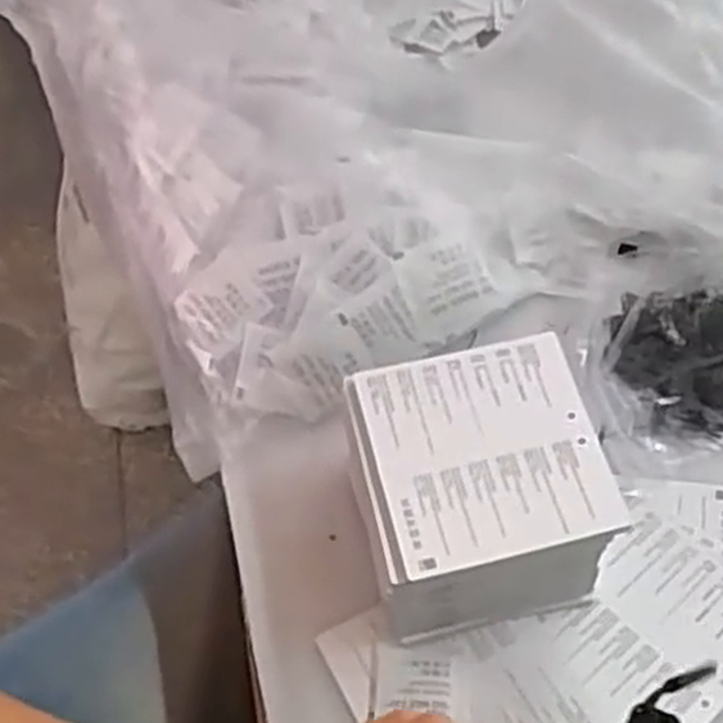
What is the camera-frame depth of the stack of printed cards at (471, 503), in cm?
42.7
